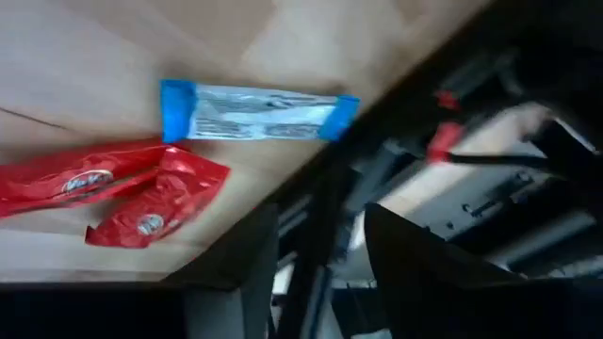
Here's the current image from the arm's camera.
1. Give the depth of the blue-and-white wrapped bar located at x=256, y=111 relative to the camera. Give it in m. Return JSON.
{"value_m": 0.150}
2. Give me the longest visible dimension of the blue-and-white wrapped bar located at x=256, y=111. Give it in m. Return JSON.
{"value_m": 0.103}
